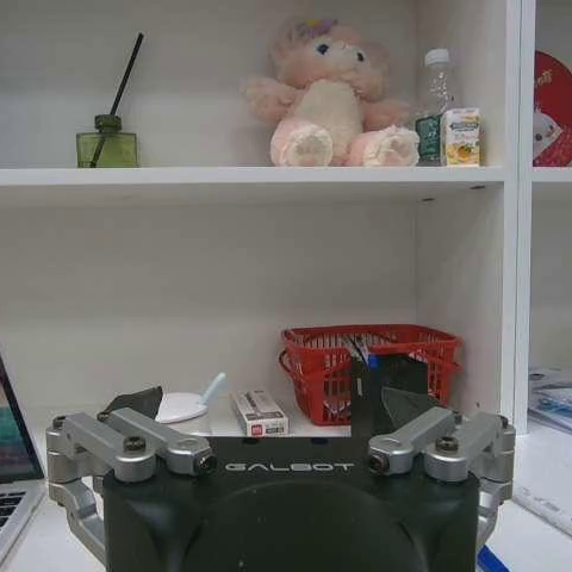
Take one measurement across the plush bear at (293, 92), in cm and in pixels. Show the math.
Actual size ~ 21.7 cm
Edges: (244, 92), (383, 92)
Size in pixels = 383 - 244 = 139 px
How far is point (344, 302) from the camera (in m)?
0.809
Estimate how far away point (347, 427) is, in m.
0.649
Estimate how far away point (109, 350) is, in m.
0.769
